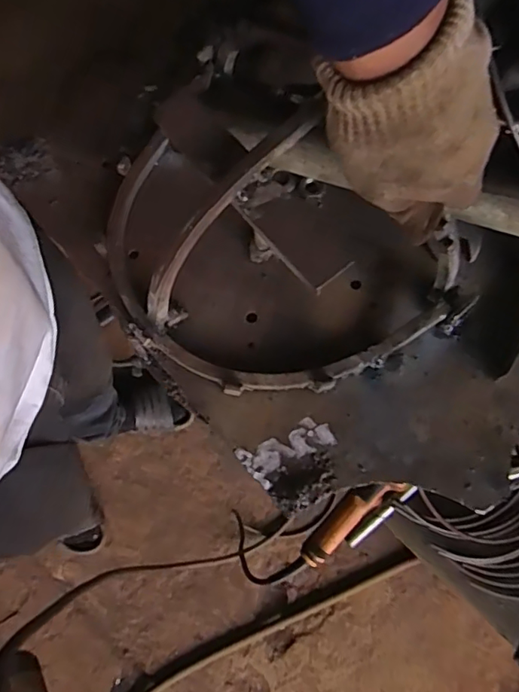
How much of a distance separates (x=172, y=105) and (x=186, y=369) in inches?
6.39

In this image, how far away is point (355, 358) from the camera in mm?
352

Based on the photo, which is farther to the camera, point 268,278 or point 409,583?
point 409,583

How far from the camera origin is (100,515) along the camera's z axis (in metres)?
1.093

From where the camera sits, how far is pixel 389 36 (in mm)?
211

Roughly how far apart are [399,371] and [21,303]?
242 millimetres

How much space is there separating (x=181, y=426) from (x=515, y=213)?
0.871m

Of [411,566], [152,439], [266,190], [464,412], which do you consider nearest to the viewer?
[266,190]

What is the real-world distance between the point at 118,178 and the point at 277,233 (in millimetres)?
171

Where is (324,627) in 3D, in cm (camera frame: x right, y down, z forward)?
(12.5, 54.1, 102.4)

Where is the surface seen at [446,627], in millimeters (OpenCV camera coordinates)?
(354, 532, 999)

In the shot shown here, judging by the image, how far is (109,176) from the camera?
398 mm

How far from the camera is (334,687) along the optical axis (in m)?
0.987

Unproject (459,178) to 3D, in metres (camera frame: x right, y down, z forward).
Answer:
(0.100, -0.084, 0.262)

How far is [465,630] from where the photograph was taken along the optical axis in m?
0.997

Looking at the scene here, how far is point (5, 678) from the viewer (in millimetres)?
313

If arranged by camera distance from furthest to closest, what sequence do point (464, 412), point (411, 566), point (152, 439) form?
point (152, 439) > point (411, 566) > point (464, 412)

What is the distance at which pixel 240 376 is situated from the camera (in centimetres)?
34.9

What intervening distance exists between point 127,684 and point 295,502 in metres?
0.901

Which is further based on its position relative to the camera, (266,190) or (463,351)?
(463,351)

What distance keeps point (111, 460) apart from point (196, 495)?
193mm

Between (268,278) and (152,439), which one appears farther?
(152,439)

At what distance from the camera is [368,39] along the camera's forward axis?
21.2 centimetres
